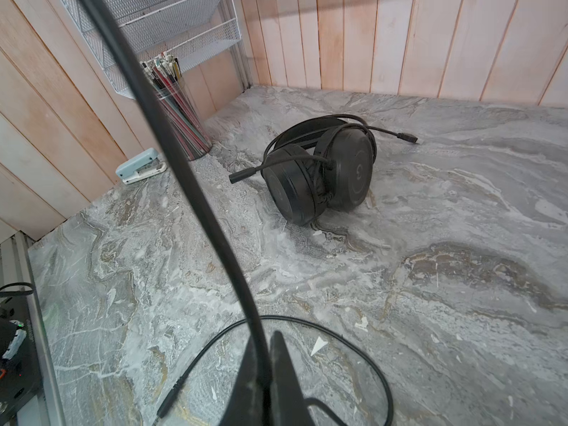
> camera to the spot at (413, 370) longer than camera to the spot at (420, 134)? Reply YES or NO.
NO
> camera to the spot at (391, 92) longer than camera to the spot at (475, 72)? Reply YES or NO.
YES
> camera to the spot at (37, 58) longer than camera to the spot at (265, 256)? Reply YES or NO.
YES
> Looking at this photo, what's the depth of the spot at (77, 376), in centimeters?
around 26.5 cm
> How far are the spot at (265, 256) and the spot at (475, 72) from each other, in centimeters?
around 49.6 cm
